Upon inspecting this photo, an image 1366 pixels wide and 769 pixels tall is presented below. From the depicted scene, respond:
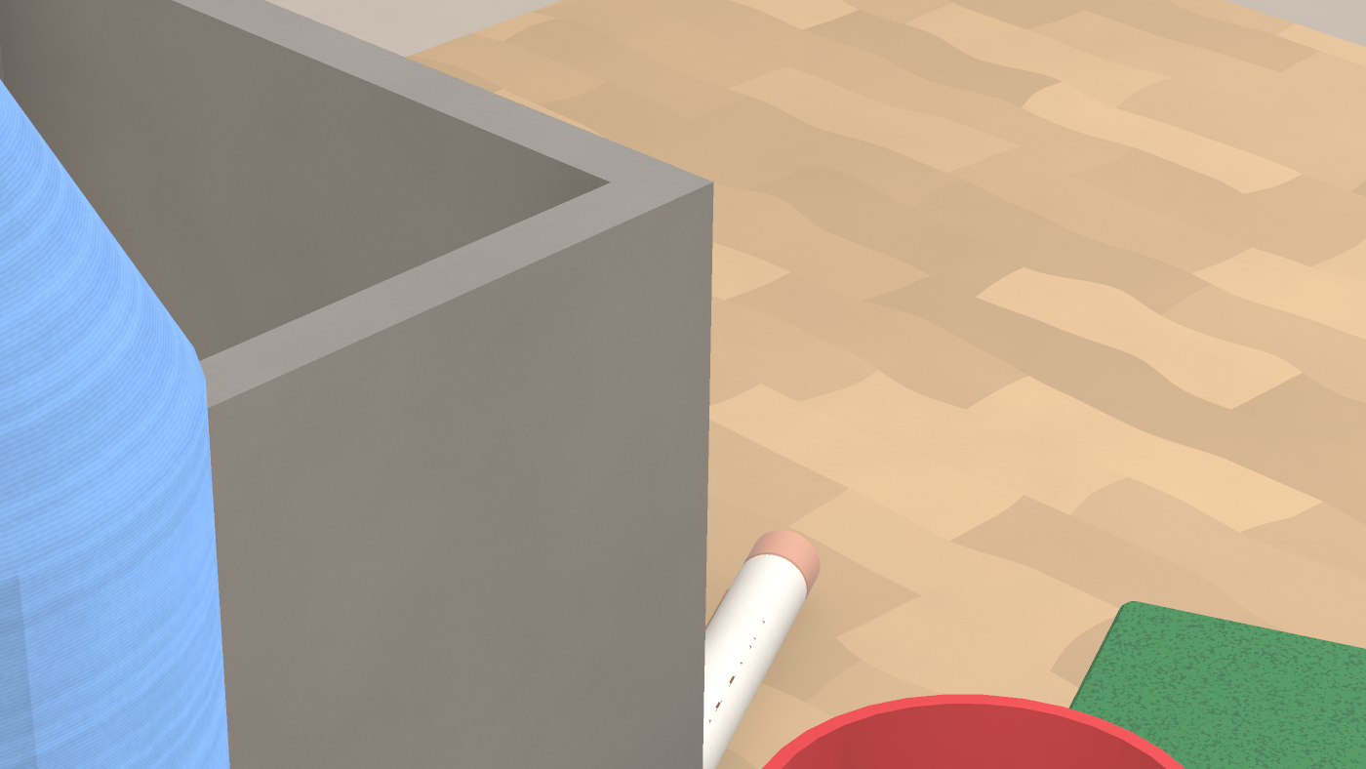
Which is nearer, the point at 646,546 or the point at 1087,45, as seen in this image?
the point at 646,546

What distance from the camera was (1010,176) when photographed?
98.5 centimetres

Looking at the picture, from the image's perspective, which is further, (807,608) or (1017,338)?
(1017,338)

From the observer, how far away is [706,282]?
0.59 metres

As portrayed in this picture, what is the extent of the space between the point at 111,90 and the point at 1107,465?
285mm

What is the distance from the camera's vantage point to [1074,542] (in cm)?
80.4

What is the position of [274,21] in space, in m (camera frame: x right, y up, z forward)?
(-0.077, 0.069, 0.639)

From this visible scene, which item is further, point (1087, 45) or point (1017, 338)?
point (1087, 45)

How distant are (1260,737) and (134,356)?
372 millimetres

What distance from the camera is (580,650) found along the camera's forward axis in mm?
596

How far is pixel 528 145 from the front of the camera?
591 millimetres

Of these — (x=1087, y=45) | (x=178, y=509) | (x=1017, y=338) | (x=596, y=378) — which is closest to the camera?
(x=178, y=509)

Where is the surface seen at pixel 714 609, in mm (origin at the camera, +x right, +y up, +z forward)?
(7, -52, 776)

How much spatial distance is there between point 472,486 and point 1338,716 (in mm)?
221

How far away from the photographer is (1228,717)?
2.263ft

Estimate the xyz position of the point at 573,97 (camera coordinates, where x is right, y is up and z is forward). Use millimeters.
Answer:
(-34, 88, 1032)

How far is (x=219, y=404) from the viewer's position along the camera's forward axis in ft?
1.67

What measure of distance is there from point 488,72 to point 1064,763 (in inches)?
19.35

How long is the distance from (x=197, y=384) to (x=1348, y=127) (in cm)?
69.4

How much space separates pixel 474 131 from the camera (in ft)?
1.96

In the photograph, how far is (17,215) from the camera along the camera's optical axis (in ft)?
1.16

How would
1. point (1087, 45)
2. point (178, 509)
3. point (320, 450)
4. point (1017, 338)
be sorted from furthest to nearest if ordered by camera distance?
point (1087, 45) > point (1017, 338) > point (320, 450) > point (178, 509)

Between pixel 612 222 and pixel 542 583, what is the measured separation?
0.213ft
